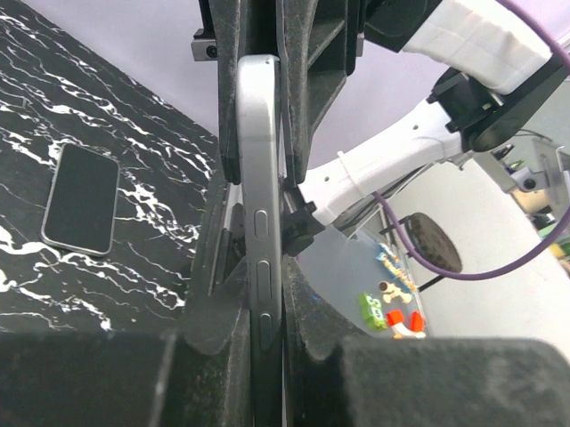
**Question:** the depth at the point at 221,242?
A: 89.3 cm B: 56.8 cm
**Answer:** B

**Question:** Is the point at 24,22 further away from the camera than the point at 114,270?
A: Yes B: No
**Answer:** A

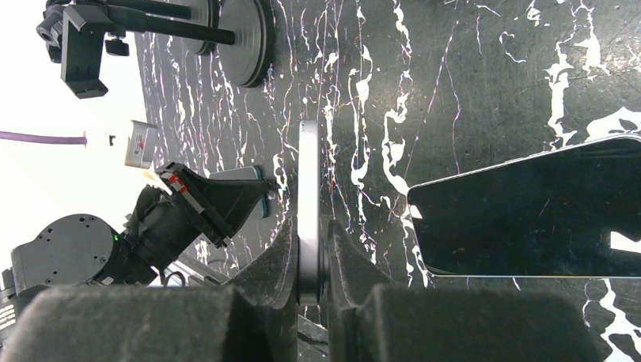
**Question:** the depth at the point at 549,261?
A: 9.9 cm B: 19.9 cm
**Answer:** B

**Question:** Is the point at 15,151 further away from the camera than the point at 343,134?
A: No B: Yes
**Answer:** B

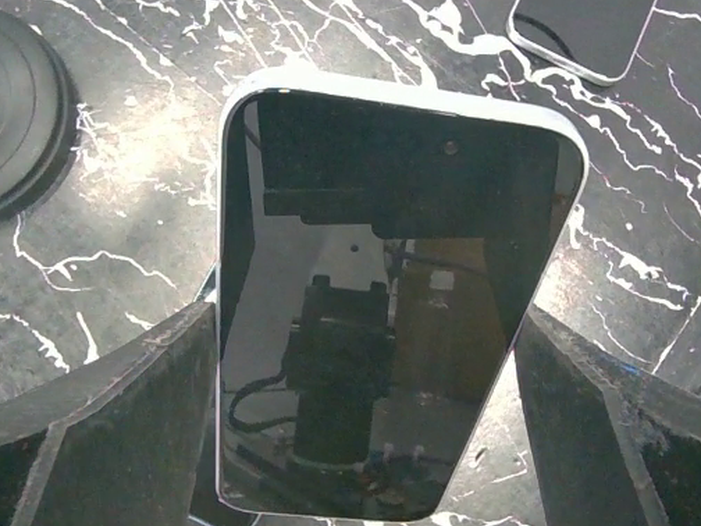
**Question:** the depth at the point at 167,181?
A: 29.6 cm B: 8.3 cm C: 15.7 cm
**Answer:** A

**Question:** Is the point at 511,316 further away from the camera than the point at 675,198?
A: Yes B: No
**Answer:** B

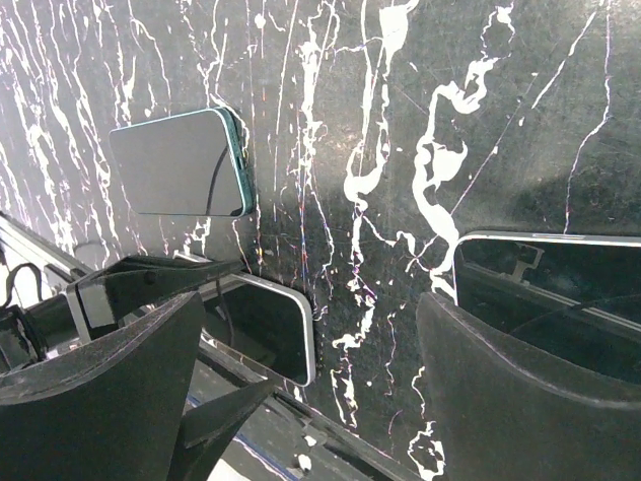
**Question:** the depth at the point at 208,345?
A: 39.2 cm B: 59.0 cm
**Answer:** A

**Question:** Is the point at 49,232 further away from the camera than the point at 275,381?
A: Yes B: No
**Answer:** A

